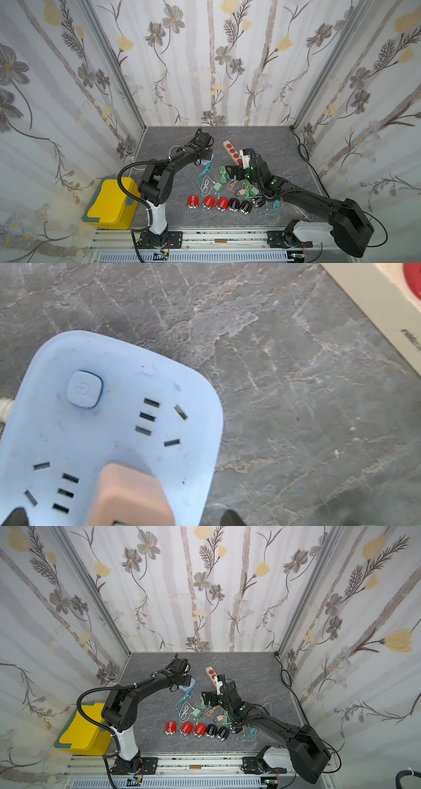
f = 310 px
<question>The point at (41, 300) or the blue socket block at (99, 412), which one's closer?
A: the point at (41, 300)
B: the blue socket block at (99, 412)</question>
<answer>B</answer>
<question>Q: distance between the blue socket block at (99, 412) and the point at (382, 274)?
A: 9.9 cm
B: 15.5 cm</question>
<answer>B</answer>
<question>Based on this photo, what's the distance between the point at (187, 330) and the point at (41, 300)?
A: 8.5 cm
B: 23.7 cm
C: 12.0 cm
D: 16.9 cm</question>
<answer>A</answer>
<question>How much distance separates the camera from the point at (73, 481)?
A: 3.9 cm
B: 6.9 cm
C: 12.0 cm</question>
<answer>C</answer>
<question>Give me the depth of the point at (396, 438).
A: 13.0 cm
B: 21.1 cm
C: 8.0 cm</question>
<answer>B</answer>
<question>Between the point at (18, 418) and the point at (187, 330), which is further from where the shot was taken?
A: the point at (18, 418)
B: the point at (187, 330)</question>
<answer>B</answer>
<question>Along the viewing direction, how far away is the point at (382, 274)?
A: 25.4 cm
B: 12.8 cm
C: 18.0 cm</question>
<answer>C</answer>
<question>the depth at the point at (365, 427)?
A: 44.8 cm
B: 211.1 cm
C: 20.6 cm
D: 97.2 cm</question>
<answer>C</answer>
